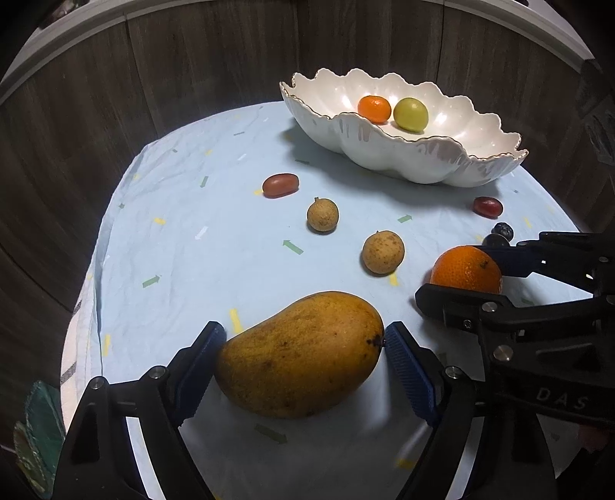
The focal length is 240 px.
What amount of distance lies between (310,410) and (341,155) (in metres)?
0.22

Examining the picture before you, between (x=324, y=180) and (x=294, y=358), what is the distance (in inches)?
6.27

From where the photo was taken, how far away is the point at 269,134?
0.26 metres

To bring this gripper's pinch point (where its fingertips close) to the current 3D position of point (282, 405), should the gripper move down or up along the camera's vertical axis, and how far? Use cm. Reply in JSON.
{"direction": "down", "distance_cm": 1.9}

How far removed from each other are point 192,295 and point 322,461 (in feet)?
0.39

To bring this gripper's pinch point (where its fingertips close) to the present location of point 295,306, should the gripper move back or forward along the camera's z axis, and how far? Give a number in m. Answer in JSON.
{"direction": "back", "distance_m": 0.031}

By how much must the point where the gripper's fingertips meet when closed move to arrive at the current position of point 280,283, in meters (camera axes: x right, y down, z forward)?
(-0.014, -0.022, 0.008)

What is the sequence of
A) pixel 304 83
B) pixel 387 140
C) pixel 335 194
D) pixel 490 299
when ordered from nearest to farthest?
pixel 490 299 < pixel 387 140 < pixel 335 194 < pixel 304 83

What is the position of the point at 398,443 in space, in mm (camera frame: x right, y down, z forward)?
(45, 86, 81)

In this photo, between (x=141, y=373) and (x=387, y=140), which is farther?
(x=387, y=140)

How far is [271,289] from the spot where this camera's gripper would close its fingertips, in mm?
27

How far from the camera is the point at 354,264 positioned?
0.15 meters

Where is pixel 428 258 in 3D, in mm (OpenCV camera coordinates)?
(85, -3, 147)

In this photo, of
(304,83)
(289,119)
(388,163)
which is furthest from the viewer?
(289,119)

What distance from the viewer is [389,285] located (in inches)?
5.34

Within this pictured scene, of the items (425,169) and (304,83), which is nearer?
(425,169)

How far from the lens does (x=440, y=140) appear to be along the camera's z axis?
116 mm

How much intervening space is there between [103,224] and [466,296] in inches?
11.37

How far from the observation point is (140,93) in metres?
0.27

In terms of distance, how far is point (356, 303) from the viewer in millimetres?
96

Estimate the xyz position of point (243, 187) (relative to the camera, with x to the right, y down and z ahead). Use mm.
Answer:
(-53, -65, 195)

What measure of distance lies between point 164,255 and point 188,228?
0.03 meters

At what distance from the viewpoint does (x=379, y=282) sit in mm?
138

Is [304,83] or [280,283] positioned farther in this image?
[304,83]

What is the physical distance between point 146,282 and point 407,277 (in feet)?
0.57

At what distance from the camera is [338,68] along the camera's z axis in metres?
0.45

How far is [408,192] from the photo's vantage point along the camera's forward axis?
0.620 ft
